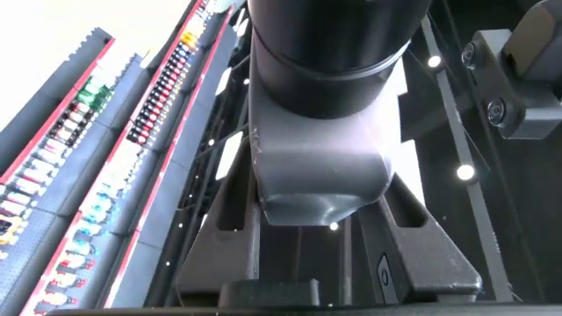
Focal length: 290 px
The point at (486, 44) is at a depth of 22.1 cm.
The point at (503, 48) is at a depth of 21.5 cm.
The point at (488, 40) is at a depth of 22.3 cm.
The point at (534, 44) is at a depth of 18.8 cm.
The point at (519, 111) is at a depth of 18.7 cm.
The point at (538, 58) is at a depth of 18.6 cm.
